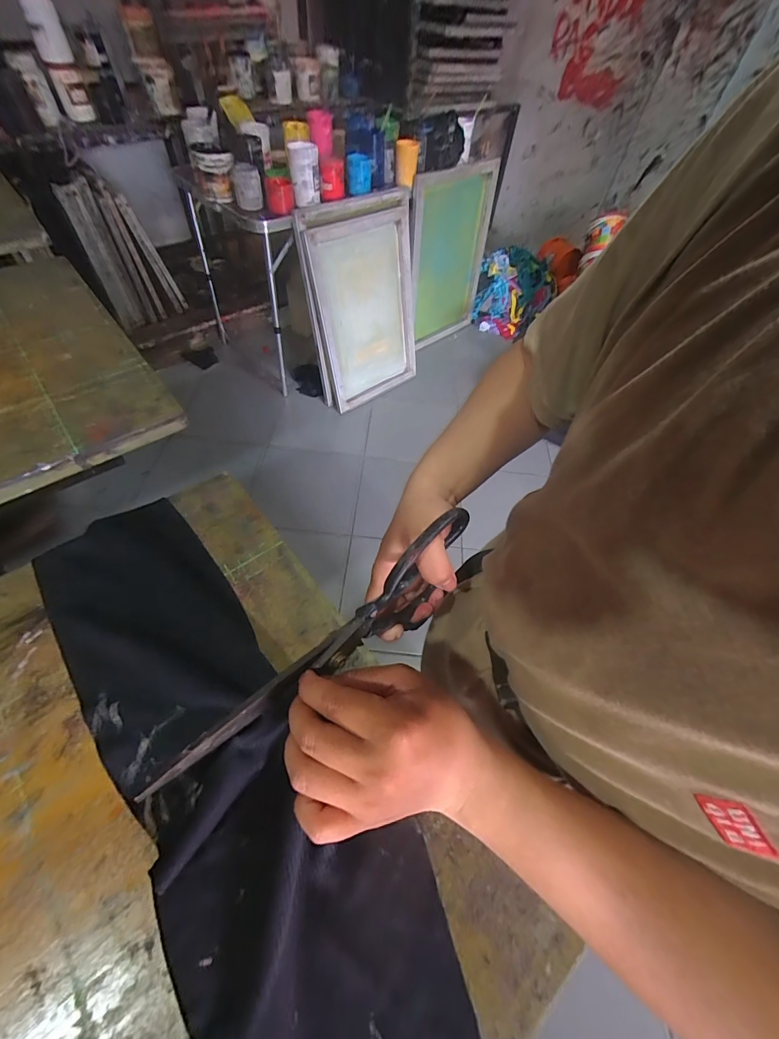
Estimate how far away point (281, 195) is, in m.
1.249
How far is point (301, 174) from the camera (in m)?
1.248
